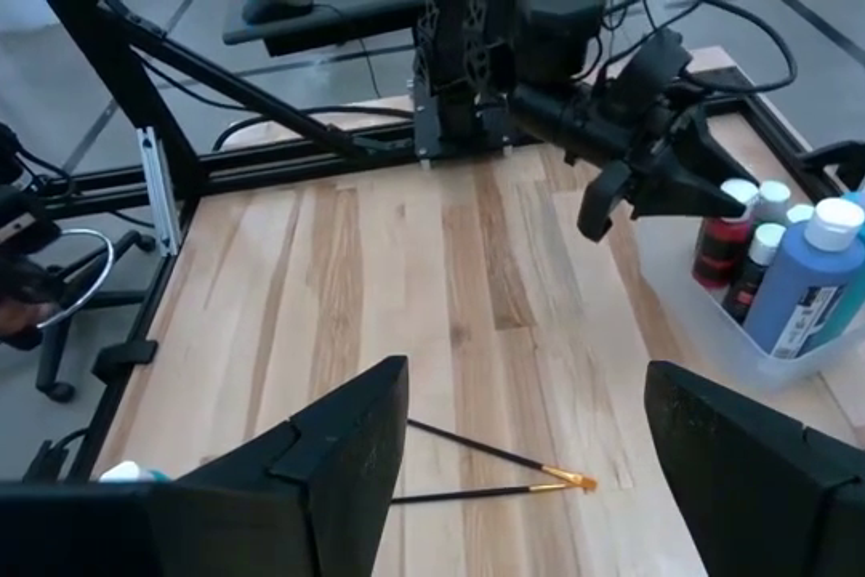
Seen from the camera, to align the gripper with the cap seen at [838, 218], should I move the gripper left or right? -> right
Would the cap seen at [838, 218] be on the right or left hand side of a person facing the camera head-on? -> left
